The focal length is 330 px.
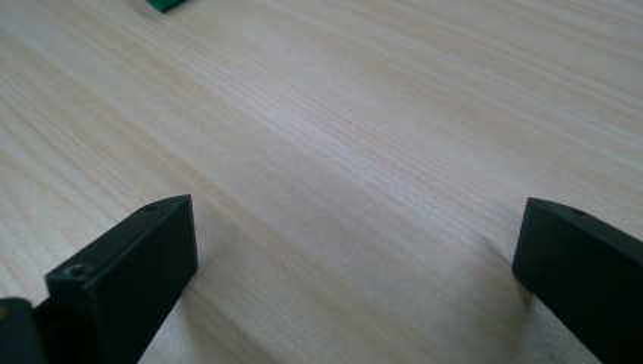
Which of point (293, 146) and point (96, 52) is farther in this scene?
point (96, 52)

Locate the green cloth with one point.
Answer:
(163, 3)

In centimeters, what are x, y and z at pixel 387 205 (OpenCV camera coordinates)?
(2.1, 0.8, 10.6)

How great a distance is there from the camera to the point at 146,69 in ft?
0.44

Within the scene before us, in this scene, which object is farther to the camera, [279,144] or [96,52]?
[96,52]

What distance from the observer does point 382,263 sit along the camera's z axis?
98 mm

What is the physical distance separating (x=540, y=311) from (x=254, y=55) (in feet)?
0.44

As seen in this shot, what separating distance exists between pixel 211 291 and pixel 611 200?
5.07 inches

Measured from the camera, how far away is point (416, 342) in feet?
0.29

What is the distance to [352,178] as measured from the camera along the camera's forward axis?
0.363 feet

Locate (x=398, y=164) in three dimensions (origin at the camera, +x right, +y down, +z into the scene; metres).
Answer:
(0.026, -0.006, 0.113)

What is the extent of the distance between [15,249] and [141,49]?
0.286 ft

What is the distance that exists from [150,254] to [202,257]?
38mm

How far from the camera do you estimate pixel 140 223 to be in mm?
64

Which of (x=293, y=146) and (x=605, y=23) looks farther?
(x=605, y=23)

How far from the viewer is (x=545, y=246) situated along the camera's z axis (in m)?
0.07

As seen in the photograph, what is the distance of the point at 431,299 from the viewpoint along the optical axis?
9.3 cm

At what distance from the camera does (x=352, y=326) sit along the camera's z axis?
0.09 meters
